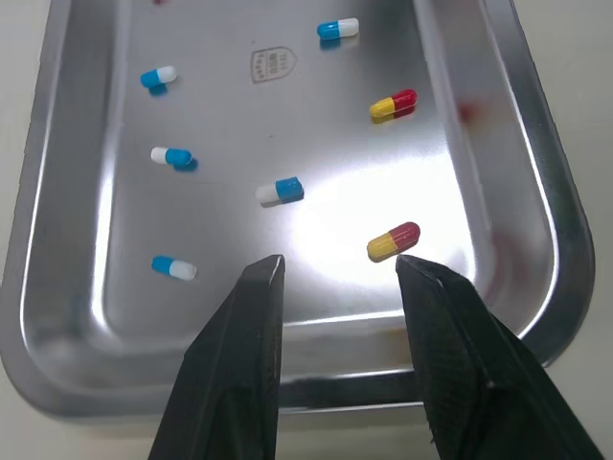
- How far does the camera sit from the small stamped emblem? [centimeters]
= 18.5
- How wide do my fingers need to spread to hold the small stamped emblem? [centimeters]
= 2.2
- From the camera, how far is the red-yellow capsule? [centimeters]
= 14.1
